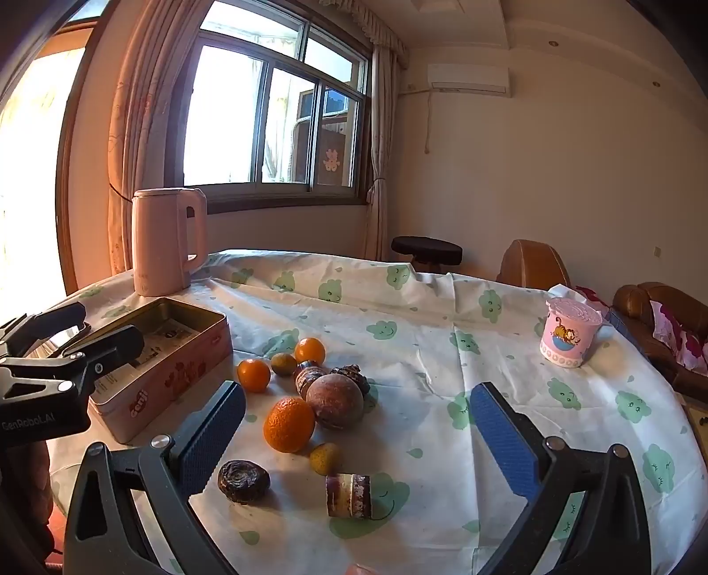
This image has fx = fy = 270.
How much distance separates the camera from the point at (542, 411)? 23.9 centimeters
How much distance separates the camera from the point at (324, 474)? 16.9 centimeters
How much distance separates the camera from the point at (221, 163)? 122.4 centimeters
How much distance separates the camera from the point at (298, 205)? 170.9 centimeters
